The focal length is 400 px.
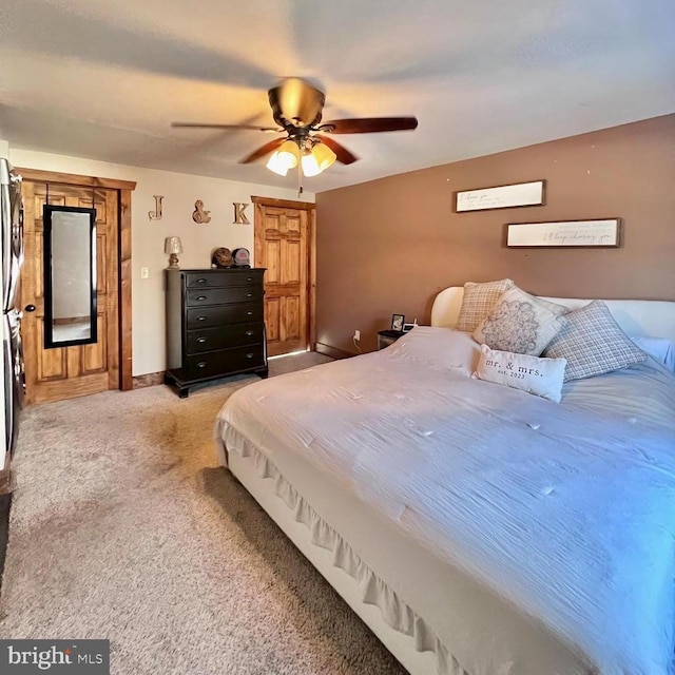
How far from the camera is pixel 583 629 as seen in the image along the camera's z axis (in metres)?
0.82

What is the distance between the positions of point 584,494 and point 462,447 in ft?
1.33

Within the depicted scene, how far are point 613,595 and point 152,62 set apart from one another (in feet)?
8.31

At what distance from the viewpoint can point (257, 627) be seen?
1500 mm

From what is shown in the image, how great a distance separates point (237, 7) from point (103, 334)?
3.42 meters

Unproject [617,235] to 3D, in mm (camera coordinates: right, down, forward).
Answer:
(1867, -679, 2699)

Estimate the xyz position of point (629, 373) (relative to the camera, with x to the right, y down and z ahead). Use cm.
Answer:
(158, 20, 219)

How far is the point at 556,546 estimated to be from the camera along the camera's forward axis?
39.6 inches

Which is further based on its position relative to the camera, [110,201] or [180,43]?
[110,201]

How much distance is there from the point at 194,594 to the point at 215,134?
279cm

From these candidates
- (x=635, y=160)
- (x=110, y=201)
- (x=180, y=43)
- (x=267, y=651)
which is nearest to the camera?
(x=267, y=651)

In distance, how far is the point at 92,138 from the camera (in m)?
3.03

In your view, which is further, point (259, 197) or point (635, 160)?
point (259, 197)

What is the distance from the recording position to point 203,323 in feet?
13.2

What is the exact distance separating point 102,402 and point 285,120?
9.94ft

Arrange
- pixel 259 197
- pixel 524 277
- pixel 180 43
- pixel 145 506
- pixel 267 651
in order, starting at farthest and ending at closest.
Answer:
pixel 259 197, pixel 524 277, pixel 145 506, pixel 180 43, pixel 267 651

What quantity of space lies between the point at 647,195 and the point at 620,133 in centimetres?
45

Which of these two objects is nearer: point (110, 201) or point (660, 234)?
point (660, 234)

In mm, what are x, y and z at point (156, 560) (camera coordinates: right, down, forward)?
(-812, 1001, 1816)

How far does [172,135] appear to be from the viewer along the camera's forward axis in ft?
9.58

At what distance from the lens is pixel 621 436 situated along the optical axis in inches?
63.6

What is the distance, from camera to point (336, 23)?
5.12 ft

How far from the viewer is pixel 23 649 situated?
1.40 m
